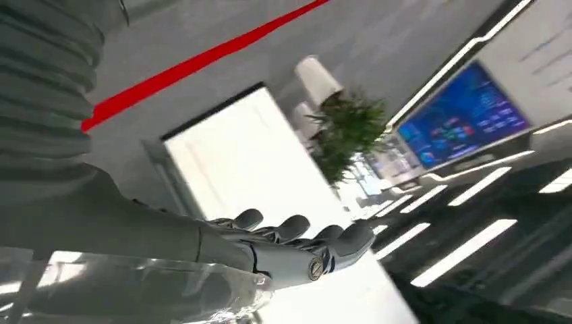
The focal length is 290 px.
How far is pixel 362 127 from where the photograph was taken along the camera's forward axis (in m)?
2.47
